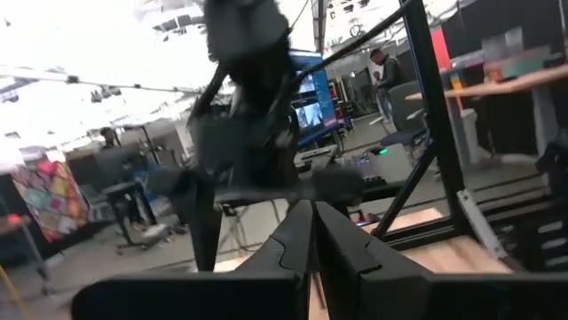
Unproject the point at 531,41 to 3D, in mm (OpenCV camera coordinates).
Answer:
(2003, -992, 2329)

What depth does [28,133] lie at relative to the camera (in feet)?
14.272

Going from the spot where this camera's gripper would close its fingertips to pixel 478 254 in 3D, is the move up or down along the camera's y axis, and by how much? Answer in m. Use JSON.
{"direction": "down", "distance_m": 0.170}

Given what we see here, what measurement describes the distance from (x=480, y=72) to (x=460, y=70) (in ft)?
0.498

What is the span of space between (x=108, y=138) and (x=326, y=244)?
5.411m

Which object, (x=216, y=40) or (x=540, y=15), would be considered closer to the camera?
(x=216, y=40)

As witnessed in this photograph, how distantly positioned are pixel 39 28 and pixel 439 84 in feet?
13.832

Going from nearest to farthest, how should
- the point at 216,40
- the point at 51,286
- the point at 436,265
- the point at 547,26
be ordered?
the point at 216,40
the point at 436,265
the point at 547,26
the point at 51,286

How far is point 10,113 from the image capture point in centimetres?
422.9

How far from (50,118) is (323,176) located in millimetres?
5657

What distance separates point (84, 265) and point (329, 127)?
4251mm

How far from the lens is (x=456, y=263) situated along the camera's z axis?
579 millimetres

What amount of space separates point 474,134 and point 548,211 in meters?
2.968

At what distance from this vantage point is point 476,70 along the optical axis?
7.647 feet

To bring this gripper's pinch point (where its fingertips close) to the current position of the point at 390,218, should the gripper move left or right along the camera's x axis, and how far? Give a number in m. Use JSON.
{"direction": "right", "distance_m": 0.235}

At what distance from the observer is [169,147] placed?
16.356ft

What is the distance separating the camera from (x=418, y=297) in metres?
0.038

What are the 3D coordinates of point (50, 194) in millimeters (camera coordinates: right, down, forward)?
(-3757, 500, 4517)

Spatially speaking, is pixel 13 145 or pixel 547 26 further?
pixel 13 145

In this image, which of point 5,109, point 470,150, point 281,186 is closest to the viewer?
point 281,186

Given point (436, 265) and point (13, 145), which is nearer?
point (436, 265)

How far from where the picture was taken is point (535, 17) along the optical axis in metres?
2.277

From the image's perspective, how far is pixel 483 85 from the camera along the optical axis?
2.214 metres

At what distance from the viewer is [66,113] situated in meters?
4.494

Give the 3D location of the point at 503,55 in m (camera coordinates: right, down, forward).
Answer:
(1.760, -0.867, 2.303)

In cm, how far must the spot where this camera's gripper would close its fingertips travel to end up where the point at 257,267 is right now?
5.3

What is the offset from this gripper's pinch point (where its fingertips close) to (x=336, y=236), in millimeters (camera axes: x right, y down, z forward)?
(3, 0, -33)
